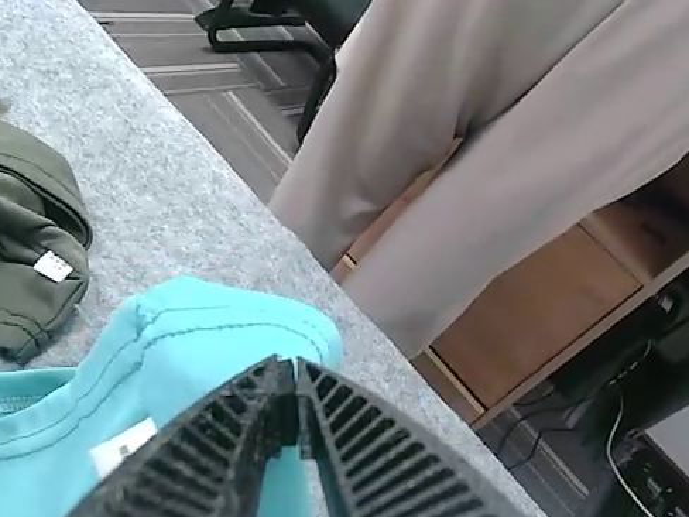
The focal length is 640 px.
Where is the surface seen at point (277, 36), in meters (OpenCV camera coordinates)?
(-0.137, -0.456, 1.317)

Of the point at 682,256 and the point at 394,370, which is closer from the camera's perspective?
the point at 394,370

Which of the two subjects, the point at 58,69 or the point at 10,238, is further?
the point at 58,69

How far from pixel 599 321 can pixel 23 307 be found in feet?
2.22

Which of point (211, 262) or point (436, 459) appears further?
point (211, 262)

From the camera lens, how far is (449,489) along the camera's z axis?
0.298 ft

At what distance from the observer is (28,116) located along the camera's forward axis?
35.9cm

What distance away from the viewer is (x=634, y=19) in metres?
0.47

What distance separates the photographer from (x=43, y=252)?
0.958ft

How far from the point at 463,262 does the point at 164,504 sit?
0.57m

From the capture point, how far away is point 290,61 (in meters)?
1.29

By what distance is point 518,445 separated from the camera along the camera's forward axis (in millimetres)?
1086

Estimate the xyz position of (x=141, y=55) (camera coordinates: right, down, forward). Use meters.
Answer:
(-0.346, -0.346, 1.097)

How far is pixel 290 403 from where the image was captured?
123 millimetres

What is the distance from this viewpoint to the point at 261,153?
1.08 metres

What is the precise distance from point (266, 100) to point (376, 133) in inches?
23.50

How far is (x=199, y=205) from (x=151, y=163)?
3.9cm

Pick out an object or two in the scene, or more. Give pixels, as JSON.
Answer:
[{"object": "teal shirt", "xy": [204, 321]}]
